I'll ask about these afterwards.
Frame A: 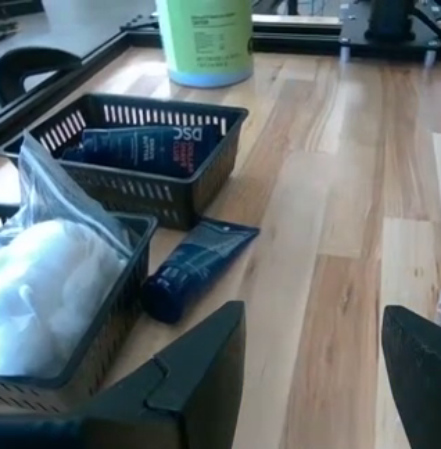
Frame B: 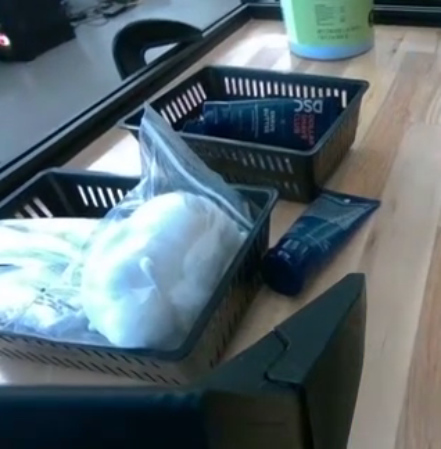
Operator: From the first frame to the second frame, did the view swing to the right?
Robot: no
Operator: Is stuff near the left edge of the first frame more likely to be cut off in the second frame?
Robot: no
